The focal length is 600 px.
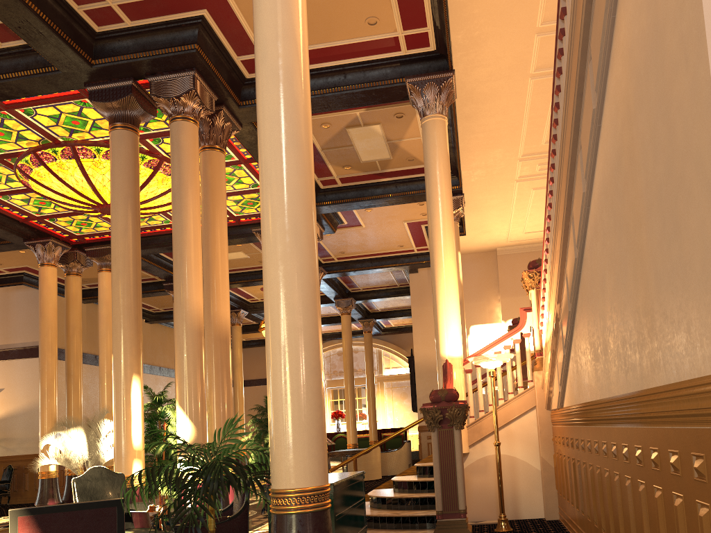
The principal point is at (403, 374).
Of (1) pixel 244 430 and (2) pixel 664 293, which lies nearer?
(2) pixel 664 293

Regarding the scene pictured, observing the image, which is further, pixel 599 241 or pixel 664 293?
pixel 599 241

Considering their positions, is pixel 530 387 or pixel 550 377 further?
pixel 530 387

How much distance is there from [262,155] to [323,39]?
476 cm

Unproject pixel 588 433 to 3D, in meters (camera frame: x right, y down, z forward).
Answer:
(1.53, 0.49, 4.97)

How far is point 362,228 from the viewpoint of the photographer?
14724 millimetres

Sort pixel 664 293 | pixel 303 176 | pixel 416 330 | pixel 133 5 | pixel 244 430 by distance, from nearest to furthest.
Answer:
pixel 664 293
pixel 303 176
pixel 133 5
pixel 416 330
pixel 244 430

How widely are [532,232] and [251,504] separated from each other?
10.1m

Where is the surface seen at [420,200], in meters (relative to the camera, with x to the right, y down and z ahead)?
(0.31, -3.56, 12.40)

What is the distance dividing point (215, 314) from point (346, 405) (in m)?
12.4

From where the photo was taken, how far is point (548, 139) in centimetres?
1100

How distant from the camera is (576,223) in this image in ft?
15.5

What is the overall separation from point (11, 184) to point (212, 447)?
10.0m

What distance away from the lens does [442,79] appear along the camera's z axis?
7.98 meters

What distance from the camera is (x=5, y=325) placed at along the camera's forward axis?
17079 millimetres

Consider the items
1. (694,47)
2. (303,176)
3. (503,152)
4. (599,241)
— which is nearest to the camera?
(694,47)

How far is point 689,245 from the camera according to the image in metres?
2.43

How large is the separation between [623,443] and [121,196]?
22.5 feet

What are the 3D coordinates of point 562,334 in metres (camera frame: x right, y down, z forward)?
(1.57, -0.39, 5.97)

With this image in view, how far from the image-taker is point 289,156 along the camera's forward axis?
147 inches

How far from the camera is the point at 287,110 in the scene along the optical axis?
378 cm

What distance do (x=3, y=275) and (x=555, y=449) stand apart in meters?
15.9

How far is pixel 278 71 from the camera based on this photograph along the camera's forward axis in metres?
3.79
